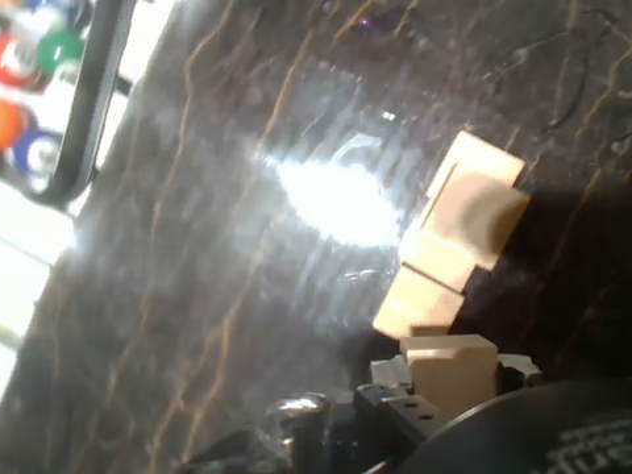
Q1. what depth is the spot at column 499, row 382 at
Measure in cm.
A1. It's 18.3 cm away.

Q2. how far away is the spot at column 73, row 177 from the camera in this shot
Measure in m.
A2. About 0.297 m from the camera.

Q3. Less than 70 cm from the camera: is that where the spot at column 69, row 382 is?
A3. yes

